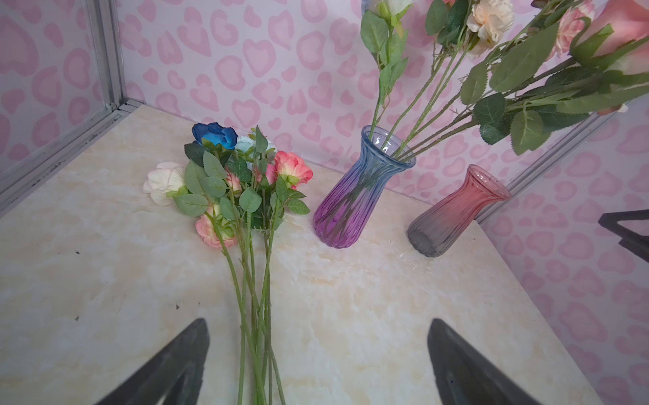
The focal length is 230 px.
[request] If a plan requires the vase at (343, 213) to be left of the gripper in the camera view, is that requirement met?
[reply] No.
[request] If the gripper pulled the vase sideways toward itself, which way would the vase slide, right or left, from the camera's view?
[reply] Left.
